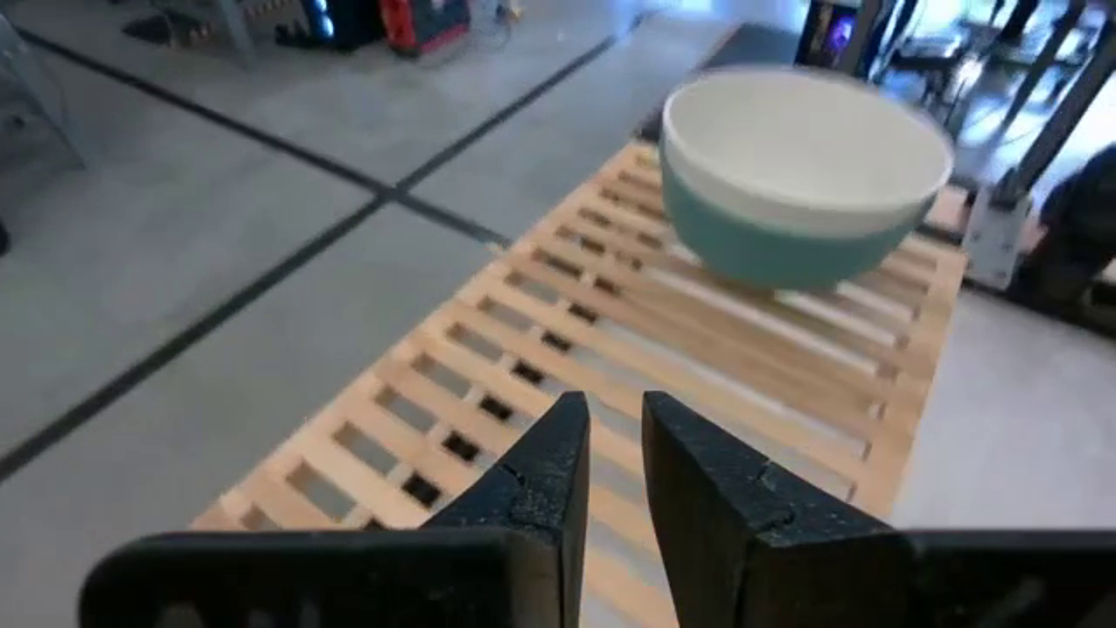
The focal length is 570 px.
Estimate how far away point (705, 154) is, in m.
0.331
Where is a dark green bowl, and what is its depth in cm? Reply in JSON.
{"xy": [783, 241], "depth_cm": 27.1}
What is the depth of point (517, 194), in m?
2.112
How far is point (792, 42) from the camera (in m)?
3.093
